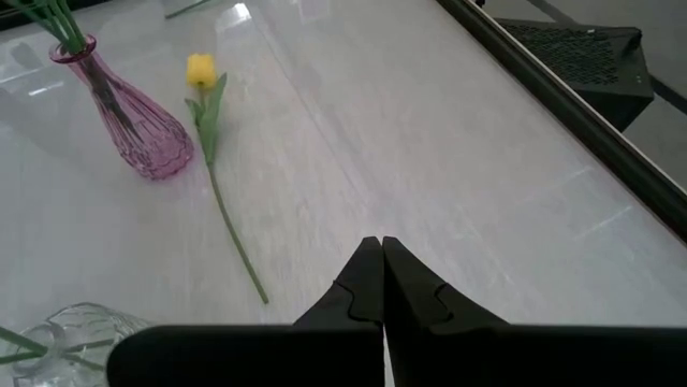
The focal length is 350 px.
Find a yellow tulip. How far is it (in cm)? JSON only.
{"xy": [201, 75], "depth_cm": 43.2}
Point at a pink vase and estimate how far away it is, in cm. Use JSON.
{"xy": [151, 140], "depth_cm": 35.4}
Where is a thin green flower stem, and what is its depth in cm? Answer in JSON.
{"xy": [210, 167], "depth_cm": 38.9}
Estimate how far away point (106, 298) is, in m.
0.320
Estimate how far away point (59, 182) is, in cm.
39.4
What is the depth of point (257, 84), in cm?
45.9
